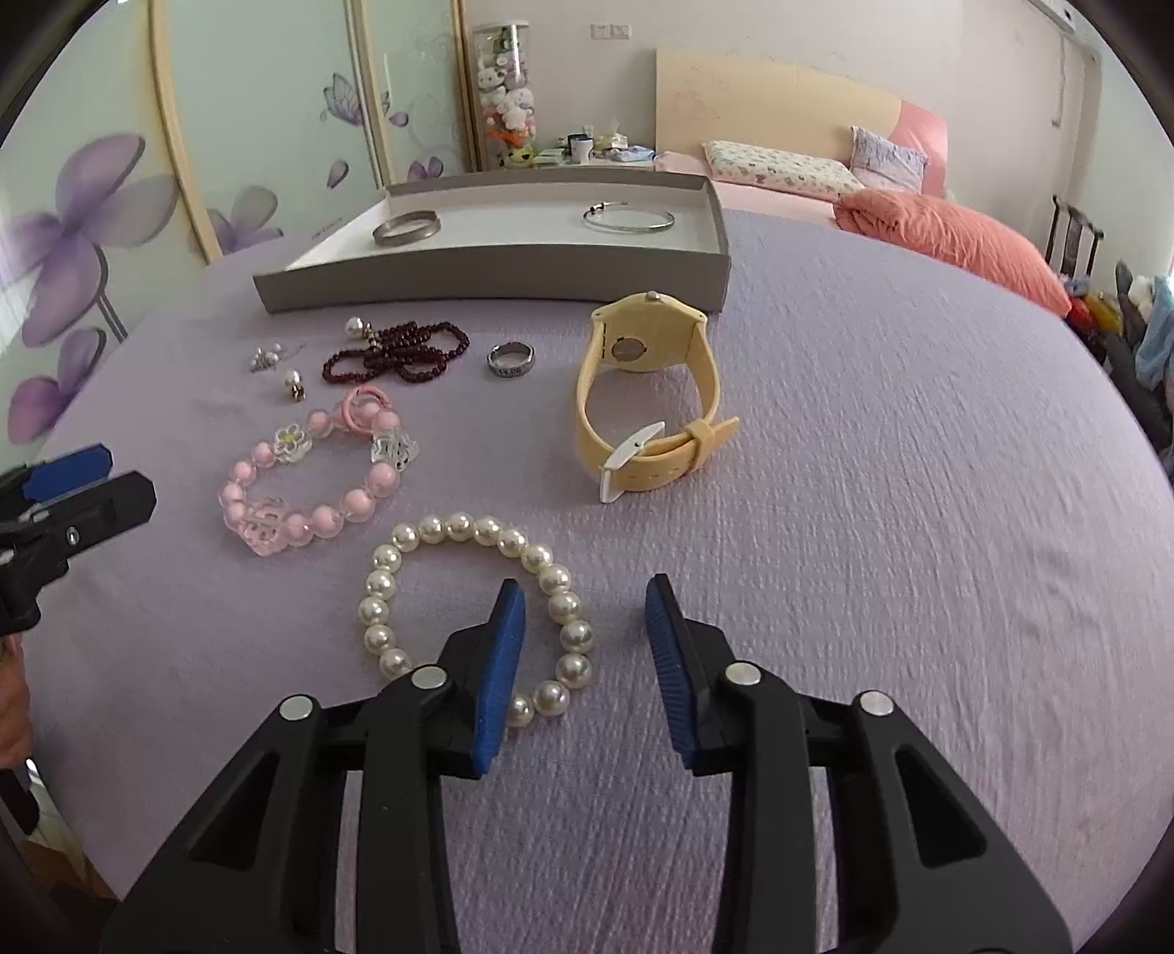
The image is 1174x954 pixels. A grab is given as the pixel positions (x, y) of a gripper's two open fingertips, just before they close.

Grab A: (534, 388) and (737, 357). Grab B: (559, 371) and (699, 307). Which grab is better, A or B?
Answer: A

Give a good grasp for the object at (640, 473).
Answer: [[543, 418], [740, 400]]

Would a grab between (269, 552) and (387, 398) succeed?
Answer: No

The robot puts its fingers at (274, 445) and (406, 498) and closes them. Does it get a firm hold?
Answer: No

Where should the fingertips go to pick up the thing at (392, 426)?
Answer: [[300, 421], [343, 546]]

